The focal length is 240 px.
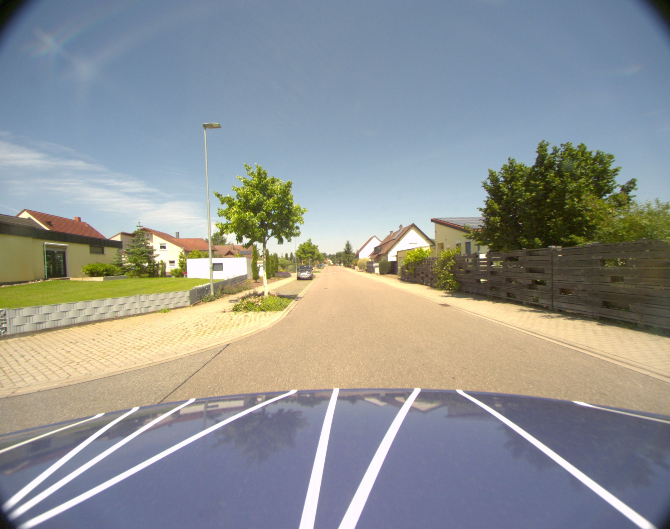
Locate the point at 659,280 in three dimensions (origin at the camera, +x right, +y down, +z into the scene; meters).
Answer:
(6.91, 0.34, 5.06)

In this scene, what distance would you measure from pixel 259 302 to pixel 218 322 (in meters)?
1.77

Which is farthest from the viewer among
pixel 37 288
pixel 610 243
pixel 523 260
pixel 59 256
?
pixel 59 256

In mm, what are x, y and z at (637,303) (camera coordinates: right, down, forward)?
(6312, 829, 4951)

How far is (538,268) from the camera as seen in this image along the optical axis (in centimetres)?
731

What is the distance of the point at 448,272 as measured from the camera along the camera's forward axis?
13009 mm

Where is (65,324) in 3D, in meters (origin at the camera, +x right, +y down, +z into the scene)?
(-7.26, 1.62, 6.48)

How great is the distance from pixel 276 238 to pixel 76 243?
60.7 feet

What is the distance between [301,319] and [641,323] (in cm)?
793

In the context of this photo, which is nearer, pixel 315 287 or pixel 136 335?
pixel 136 335

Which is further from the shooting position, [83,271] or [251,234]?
[83,271]

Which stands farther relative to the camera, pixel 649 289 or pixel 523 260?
pixel 523 260

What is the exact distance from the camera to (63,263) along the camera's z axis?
17.1m

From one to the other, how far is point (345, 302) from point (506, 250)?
252 inches

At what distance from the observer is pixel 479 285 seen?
34.3 ft

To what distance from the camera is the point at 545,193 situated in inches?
286

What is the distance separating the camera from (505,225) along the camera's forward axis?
340 inches

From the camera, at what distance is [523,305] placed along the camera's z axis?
7.88 metres

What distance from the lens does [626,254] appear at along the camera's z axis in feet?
16.8

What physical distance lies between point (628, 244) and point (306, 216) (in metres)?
9.23

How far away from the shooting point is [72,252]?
17.6m

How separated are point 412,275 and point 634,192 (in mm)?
12158

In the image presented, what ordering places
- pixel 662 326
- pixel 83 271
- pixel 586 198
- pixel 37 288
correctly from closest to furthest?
pixel 662 326
pixel 586 198
pixel 37 288
pixel 83 271
